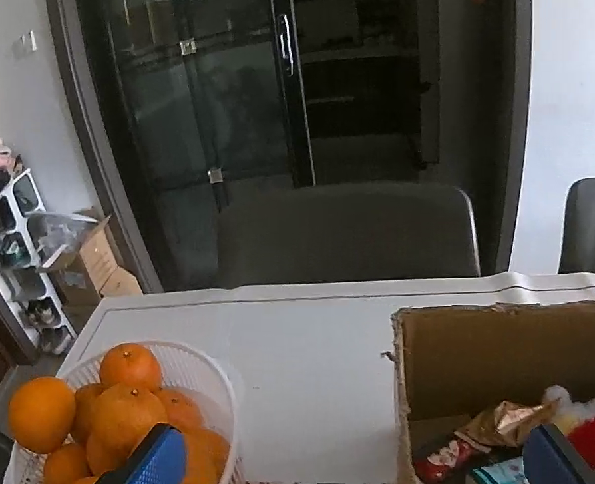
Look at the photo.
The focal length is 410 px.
**Question:** How far off is pixel column 158, row 39 from whoever took this picture in feet? Roughly is fine.
**Answer:** 4 ft

**Question:** Given pixel column 386, row 417 and pixel column 115, row 271, return the one closer to the camera.
**Answer:** pixel column 386, row 417

**Question:** Looking at this photo, is pixel column 321, row 140 or pixel column 277, row 179 farther from where the picture was taken?
**Answer:** pixel column 321, row 140

